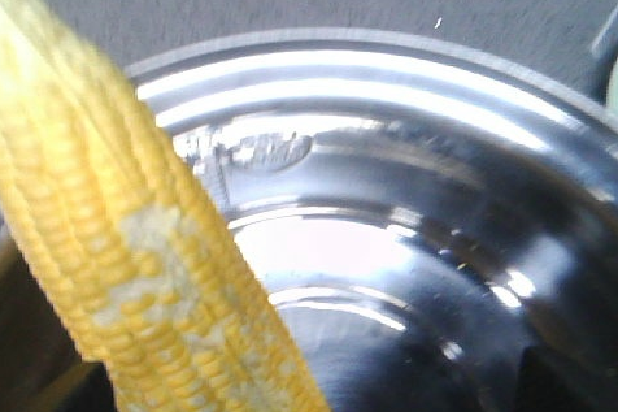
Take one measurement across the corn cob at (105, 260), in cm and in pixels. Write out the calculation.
True size ≈ 4.2 cm
Opposite edges: (48, 294), (208, 200)
Size in pixels = sqrt((208 - 48)^2 + (294 - 200)^2) = 186 px
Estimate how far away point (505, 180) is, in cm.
20.3
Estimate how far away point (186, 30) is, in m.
0.357
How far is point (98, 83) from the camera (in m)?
0.120
